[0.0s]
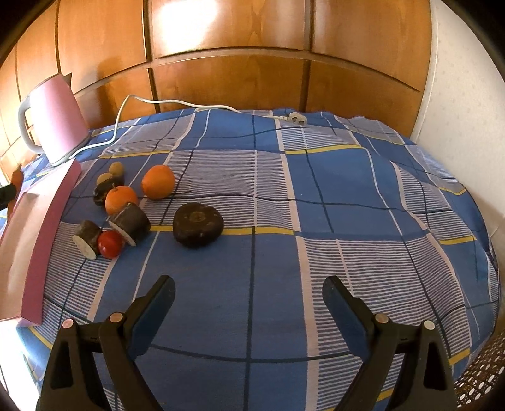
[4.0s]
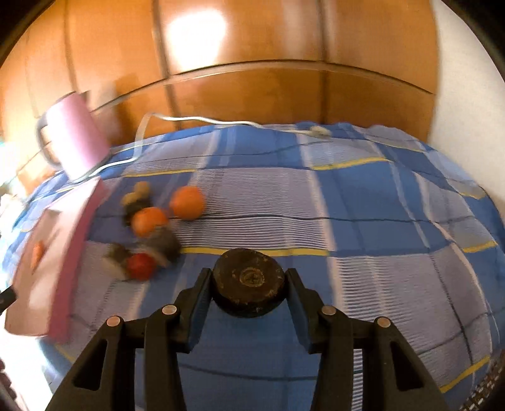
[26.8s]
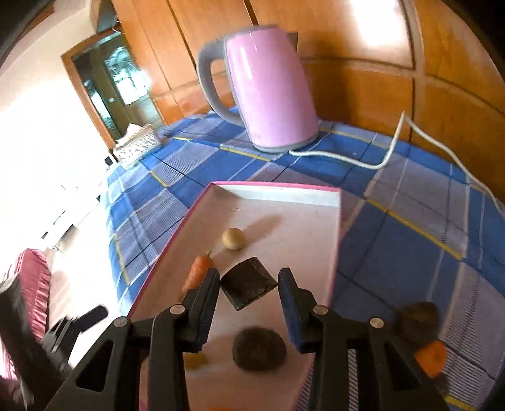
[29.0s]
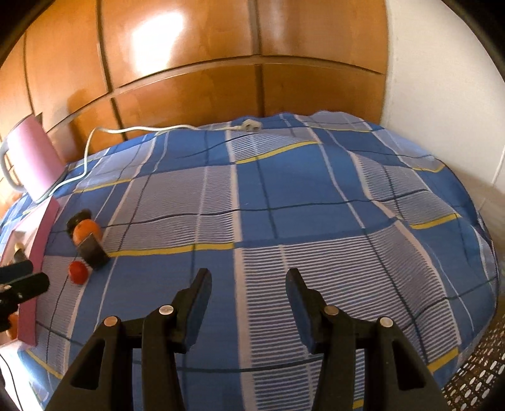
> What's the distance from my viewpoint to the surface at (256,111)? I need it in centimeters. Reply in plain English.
It's roughly 44.2 cm from the lens.
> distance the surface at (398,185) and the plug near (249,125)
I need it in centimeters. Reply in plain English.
roughly 28.0 cm
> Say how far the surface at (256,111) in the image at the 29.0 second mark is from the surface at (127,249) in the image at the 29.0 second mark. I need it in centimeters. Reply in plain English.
Close to 43.4 cm.
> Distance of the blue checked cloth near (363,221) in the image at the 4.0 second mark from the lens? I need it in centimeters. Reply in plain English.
It's about 19.2 cm away.
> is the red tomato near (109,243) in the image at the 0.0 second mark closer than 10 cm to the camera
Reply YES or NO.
NO
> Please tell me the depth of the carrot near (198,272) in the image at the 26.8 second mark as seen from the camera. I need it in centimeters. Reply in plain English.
I'd estimate 20.2 cm.
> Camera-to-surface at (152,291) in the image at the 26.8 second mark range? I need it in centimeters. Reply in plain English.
Approximately 20.4 cm.
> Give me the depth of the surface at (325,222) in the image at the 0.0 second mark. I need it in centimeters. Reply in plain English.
The surface at (325,222) in the image at the 0.0 second mark sits about 18.6 cm away.
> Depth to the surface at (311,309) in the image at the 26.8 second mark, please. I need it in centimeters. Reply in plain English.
It's roughly 7.6 cm from the lens.
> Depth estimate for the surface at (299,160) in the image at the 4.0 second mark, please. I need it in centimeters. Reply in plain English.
I'd estimate 29.0 cm.
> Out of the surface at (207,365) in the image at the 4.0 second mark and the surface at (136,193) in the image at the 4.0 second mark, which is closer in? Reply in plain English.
It looks like the surface at (207,365) in the image at the 4.0 second mark is nearer.
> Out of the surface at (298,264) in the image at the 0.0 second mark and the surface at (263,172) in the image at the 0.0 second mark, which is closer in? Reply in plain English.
Going with the surface at (298,264) in the image at the 0.0 second mark.
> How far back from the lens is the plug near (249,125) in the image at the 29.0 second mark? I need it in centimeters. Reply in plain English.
Maybe 34.4 cm.
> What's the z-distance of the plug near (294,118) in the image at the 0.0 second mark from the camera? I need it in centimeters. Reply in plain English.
Somewhere near 33.2 cm.
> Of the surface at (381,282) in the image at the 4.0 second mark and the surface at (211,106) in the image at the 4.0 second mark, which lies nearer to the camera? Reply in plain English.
The surface at (381,282) in the image at the 4.0 second mark is closest.
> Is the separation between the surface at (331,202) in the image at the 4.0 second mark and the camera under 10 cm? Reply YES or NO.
NO
